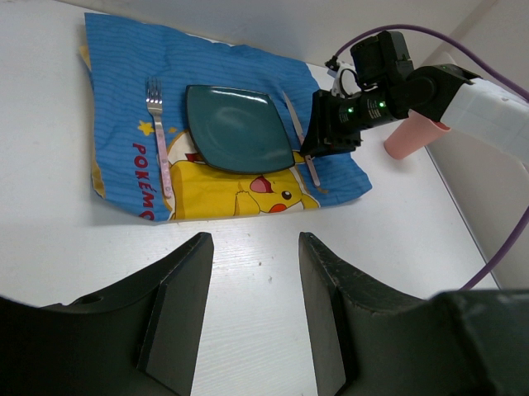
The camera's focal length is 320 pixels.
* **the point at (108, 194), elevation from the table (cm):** 4.5
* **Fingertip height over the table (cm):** 28.8
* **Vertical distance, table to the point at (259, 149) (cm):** 2.0
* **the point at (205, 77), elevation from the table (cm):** 2.0
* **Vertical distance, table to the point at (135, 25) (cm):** 2.8
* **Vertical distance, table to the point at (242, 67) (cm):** 3.2
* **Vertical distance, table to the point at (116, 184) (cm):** 3.6
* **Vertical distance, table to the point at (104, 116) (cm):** 2.6
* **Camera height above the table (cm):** 41.4
